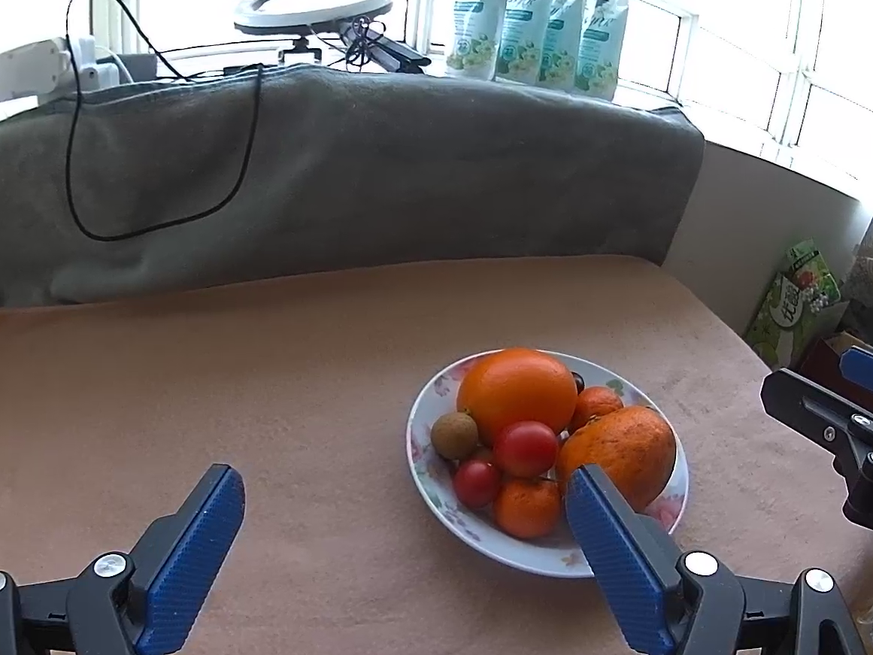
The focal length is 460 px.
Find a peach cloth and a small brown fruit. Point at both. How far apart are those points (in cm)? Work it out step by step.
Peach cloth: pixel (189, 386), depth ≈ 31.6 cm
Small brown fruit: pixel (454, 435), depth ≈ 24.9 cm
Difference in the image plane ≈ 18.7 cm
Depth difference = 31.6 − 24.9 = 6.7 cm
Total distance = √(difference in the image plane² + depth difference²) = √(18.7² + 6.7²) = 19.9 cm
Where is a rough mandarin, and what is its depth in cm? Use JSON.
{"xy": [625, 450], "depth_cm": 20.7}
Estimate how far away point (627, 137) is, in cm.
41.6
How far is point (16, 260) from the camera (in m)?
0.321
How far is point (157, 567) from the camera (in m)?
0.069
